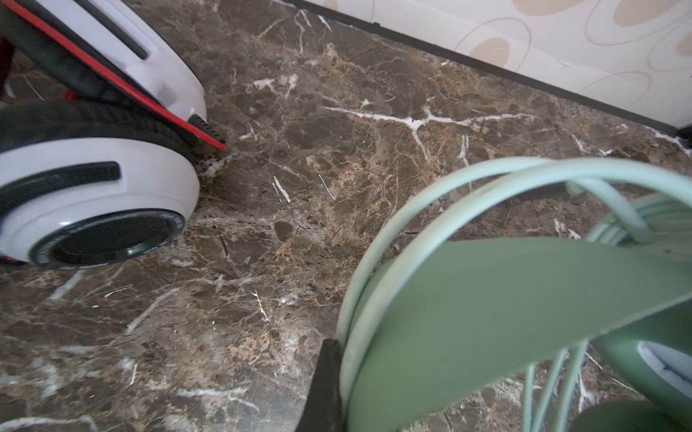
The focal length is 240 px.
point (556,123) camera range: 32.6 cm
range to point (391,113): 26.4 cm
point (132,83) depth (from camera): 12.4 cm
